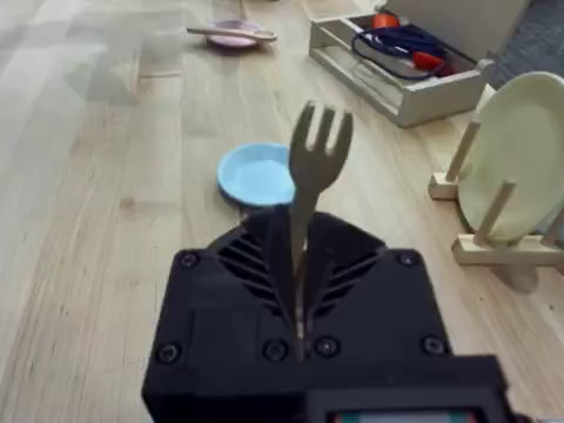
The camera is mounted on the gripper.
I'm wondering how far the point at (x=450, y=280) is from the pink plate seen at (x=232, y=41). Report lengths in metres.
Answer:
About 0.387 metres
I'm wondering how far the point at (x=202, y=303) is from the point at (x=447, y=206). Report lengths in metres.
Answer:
About 0.273 metres
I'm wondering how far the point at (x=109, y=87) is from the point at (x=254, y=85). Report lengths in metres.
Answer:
About 0.150 metres
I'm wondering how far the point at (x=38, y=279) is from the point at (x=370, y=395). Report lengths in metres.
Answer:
About 0.252 metres
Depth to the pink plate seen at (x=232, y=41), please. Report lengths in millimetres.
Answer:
About 524 millimetres
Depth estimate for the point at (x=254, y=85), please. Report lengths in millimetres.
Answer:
About 472 millimetres
